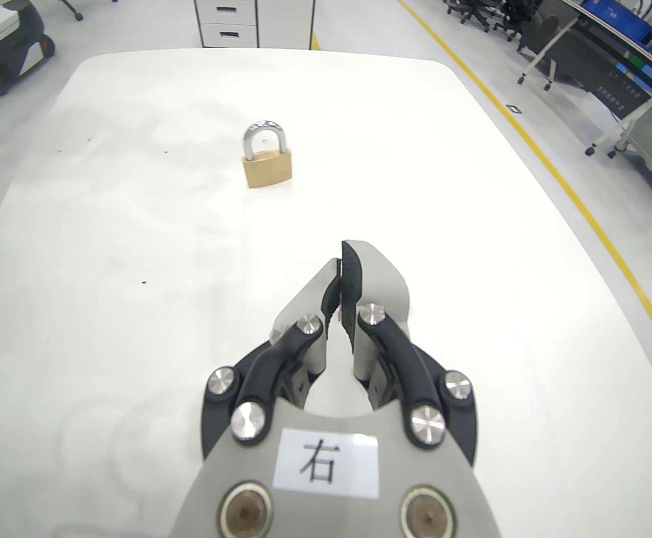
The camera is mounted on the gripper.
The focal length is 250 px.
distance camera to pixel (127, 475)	126 mm
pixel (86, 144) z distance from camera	254 mm
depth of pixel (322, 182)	256 mm
